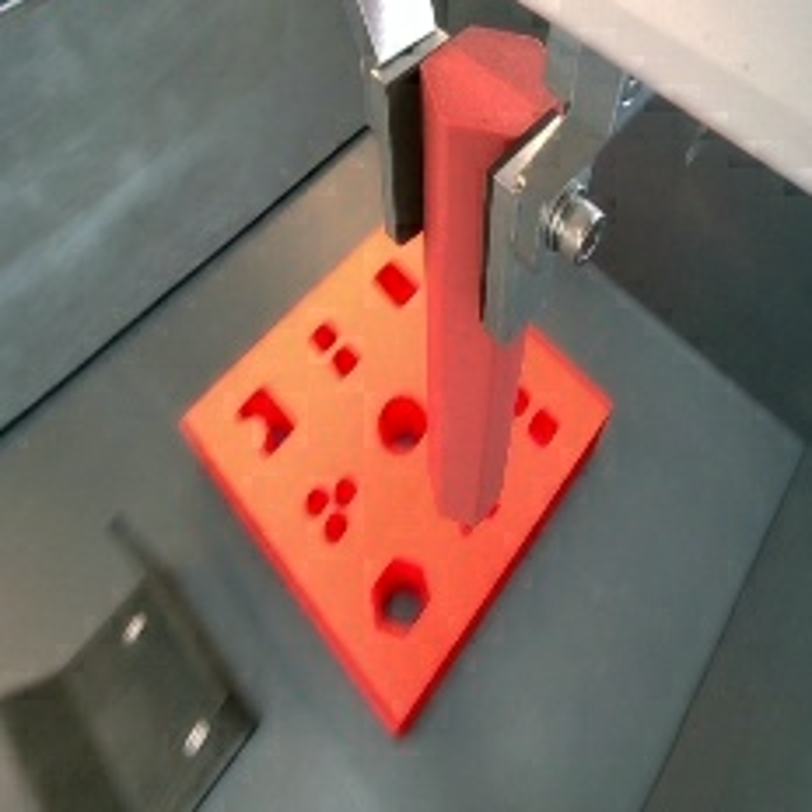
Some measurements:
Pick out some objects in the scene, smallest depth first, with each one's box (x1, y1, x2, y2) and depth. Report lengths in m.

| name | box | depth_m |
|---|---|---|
| black metal bracket | [0, 525, 256, 812] | 0.358 |
| orange board with holes | [182, 234, 609, 735] | 0.398 |

